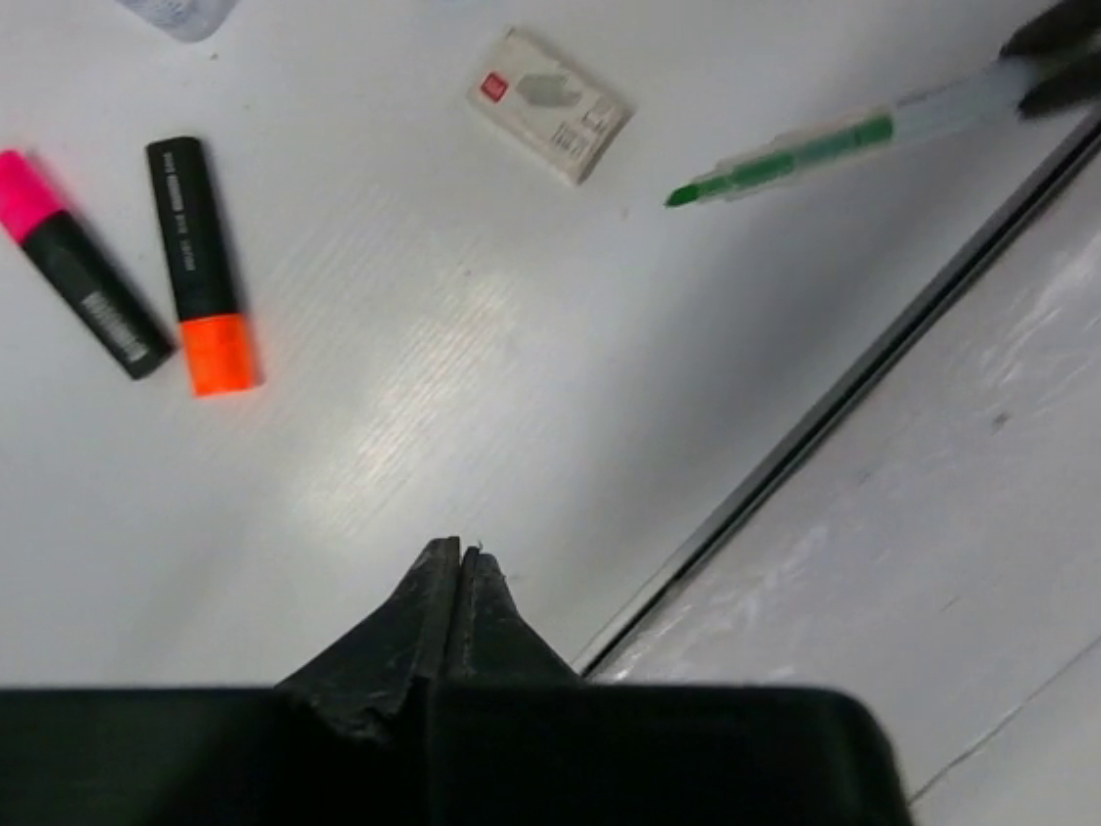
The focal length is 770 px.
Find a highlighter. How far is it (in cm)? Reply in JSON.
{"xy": [216, 341], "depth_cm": 32.0}
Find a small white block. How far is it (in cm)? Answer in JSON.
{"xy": [534, 92], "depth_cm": 28.5}
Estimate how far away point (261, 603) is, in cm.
36.1
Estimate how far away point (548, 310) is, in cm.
31.6
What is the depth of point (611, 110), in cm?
28.3
